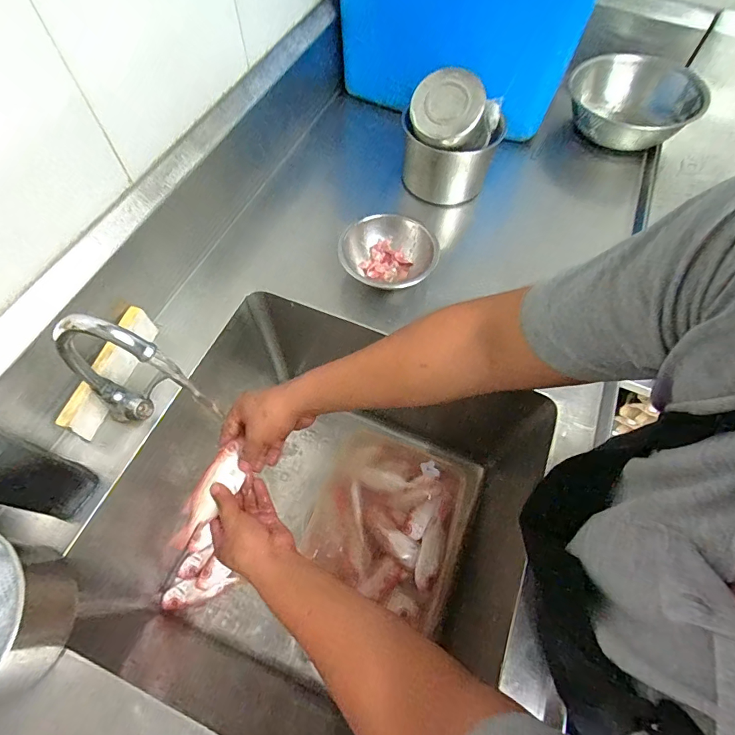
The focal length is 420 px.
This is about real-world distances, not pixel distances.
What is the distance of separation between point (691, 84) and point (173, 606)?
1.396 m

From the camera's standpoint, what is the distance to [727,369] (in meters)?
0.224

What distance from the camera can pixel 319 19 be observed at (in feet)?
2.612

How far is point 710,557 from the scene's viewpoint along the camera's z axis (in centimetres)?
22.8

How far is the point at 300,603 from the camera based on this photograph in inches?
16.27

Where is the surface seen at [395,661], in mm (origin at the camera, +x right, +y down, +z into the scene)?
(23, 244, 352)

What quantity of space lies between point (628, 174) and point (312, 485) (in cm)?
89.4

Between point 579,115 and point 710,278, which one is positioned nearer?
point 710,278

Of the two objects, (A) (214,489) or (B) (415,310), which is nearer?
(A) (214,489)

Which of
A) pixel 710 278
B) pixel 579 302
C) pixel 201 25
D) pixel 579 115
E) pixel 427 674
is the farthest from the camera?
pixel 579 115

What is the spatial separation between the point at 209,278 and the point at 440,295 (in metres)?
0.382

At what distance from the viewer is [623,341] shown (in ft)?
0.918

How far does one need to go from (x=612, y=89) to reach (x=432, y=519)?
98.2 cm

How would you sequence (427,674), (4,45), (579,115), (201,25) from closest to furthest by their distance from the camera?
(427,674) < (4,45) < (201,25) < (579,115)

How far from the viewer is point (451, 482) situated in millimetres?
813

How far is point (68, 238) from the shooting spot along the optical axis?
52.0 cm

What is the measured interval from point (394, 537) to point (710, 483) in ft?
1.969

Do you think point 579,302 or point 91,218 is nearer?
point 579,302

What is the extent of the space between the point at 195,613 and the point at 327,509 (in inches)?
11.98

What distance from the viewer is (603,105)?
3.104ft

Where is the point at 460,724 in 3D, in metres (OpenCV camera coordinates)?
(0.068, 0.261, 0.310)

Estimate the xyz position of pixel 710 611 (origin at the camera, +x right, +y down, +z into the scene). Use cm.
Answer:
(15.2, 10.8, 18.8)

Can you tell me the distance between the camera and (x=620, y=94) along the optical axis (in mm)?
925
